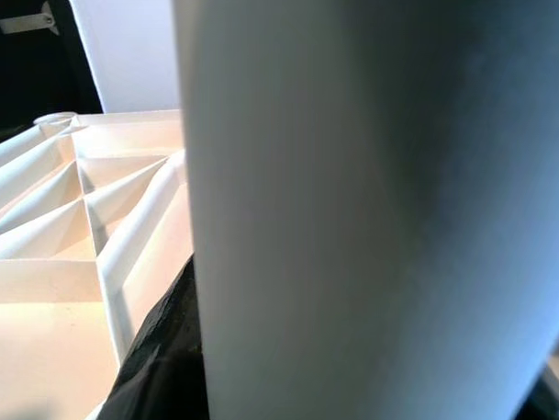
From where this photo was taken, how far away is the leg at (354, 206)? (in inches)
2.1in
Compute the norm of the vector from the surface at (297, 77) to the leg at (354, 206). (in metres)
0.020m
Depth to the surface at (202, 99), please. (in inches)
1.8in
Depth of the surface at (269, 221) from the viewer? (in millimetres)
58mm
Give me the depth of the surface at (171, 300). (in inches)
2.6in
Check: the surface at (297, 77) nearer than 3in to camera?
Yes
